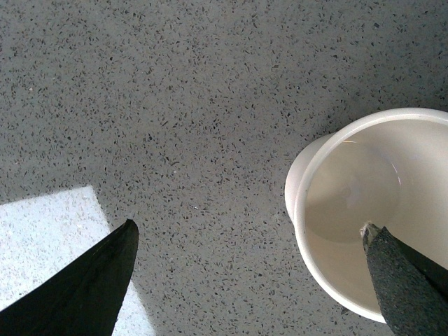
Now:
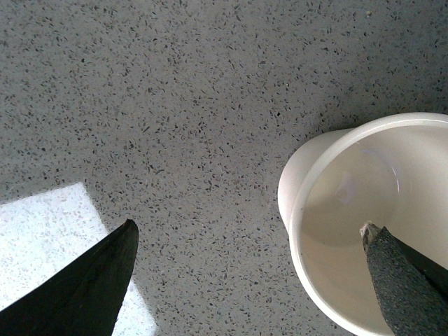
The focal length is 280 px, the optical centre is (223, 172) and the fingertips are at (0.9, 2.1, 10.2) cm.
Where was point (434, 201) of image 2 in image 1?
[434, 200]
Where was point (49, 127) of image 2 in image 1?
[76, 117]
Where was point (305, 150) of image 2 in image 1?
[310, 147]
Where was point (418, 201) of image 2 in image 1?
[419, 201]
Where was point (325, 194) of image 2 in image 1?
[330, 192]
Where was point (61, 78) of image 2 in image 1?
[90, 73]
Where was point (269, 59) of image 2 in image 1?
[282, 63]
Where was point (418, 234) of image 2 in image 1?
[420, 234]
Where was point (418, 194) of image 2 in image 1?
[420, 194]
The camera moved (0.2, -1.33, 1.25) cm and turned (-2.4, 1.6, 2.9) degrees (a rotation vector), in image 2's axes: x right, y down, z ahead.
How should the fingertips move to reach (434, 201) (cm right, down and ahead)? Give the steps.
Match in image 1: (434, 200)
Lens distortion: small
Without the rotation = (434, 200) rotated by (2.4, -1.6, -2.9) degrees = (422, 177)
Disparity in y = 177 − 201 = -24 px
Pixels from centre = 177 − 172 = 5 px
Depth = (focal length × move down − pixels from centre × move ahead) / disparity = (280 × (-1.33) − 5 × 1.25) / (-24) = (-372.4 − 6.25) / (-24) = -378.65 / (-24) = 15.8 cm
Right of the camera = (x − centre x) × depth / focal length = (434 − 223) × 15.8 / 280 = 11.9 cm
Down from the camera = (y − centre y) × depth / focal length = (201 − 172) × 15.8 / 280 = 1.6 cm
From the fingertips = (right, down, depth) − fingertips = (11.9, 1.6, 15.8) − (0.9, 2.1, 10.2) = (11.0, -0.5, 5.6) cm
Between the fingers? no
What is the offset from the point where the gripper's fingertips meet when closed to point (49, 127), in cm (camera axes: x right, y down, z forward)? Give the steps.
Match in image 1: (76, 117)
Lens distortion: small
Without the rotation = (76, 117) rotated by (2.4, -1.6, -2.9) degrees = (62, 112)
Disparity in y = 112 − 127 = -15 px
Pixels from centre = 112 − 172 = -60 px
Depth = (focal length × move down − pixels from centre × move ahead) / disparity = (280 × (-1.33) − (-60) × 1.25) / (-15) = (-372.4 − (-75)) / (-15) = -297.4 / (-15) = 19.8 cm
Right of the camera ≈ -12.5 cm
Down from the camera ≈ -3.2 cm
From the fingertips = (right, down, depth) − fingertips = (-12.5, -3.2, 19.8) − (0.9, 2.1, 10.2) = (-13.4, -5.3, 9.6) cm
Between the fingers? no
